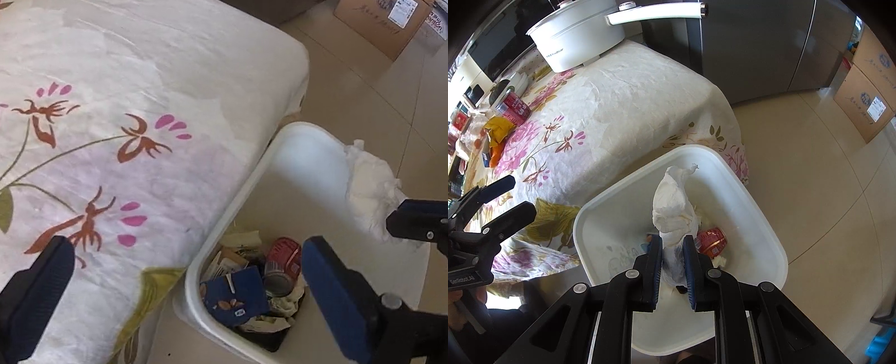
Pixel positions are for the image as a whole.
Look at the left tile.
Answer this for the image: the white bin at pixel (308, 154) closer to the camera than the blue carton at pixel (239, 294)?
Yes.
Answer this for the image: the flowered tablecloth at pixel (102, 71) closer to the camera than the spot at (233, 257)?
Yes.
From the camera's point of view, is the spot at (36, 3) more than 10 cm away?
Yes.
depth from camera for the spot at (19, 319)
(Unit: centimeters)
6.2
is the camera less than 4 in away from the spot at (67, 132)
No.
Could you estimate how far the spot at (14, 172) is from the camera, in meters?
0.141
